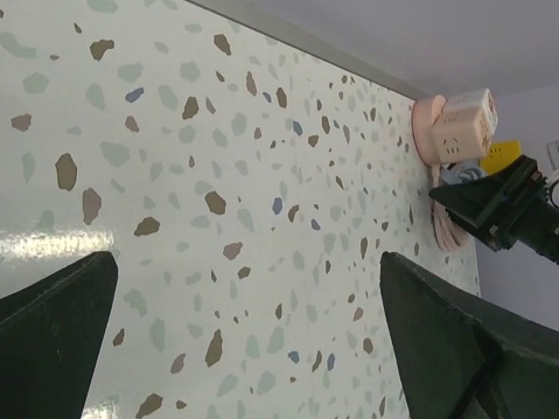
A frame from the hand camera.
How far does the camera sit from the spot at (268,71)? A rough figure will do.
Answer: 40 centimeters
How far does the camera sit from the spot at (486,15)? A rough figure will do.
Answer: 46 centimeters
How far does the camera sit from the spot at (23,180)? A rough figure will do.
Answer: 23 centimeters
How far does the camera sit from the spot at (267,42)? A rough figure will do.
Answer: 40 centimeters
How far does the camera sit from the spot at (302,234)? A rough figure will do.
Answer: 41 centimeters
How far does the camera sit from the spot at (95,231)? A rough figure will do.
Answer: 26 centimeters
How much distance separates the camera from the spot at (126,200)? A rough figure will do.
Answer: 28 centimeters
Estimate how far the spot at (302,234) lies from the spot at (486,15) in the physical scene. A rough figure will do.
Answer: 30 centimeters
